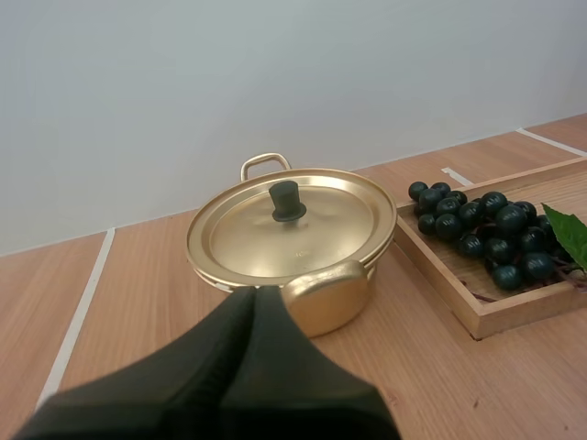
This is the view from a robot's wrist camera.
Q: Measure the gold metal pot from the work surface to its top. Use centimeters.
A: 10.1 centimetres
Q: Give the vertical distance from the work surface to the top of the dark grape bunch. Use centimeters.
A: 6.6 centimetres
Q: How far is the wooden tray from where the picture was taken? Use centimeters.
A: 24.4 centimetres
